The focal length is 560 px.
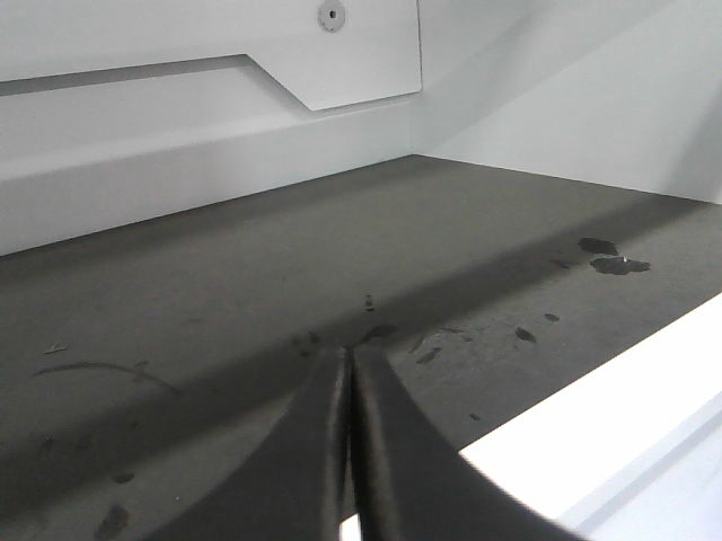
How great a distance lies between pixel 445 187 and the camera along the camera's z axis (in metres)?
0.95

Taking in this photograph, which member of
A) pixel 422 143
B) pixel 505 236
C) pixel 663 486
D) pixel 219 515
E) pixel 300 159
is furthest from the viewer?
pixel 422 143

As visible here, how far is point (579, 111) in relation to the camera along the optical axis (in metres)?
0.87

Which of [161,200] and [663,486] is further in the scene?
[161,200]

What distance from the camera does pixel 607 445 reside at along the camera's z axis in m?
0.33

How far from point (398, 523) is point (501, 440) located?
27.9 cm

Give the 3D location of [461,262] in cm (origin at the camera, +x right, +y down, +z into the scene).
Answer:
(13.2, 1.8, 64.8)

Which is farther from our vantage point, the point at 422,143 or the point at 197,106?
the point at 422,143

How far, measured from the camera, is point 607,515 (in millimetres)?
327

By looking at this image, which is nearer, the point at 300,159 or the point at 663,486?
the point at 663,486

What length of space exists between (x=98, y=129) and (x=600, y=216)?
2.432 ft

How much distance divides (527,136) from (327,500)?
985 mm

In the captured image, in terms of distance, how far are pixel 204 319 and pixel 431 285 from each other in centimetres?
24.0

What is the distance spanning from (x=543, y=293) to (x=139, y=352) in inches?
15.39

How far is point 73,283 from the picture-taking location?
71.2 cm

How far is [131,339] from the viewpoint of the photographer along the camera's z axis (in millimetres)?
550

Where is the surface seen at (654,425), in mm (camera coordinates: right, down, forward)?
(187, 110, 344)

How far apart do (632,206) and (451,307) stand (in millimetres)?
367

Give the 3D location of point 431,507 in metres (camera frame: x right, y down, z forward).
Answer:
(0.009, 0.030, 0.064)

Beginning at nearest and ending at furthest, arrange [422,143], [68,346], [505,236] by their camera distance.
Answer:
[68,346]
[505,236]
[422,143]

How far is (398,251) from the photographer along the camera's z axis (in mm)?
697

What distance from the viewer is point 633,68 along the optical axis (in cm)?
78.0

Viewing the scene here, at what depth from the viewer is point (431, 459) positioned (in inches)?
3.00
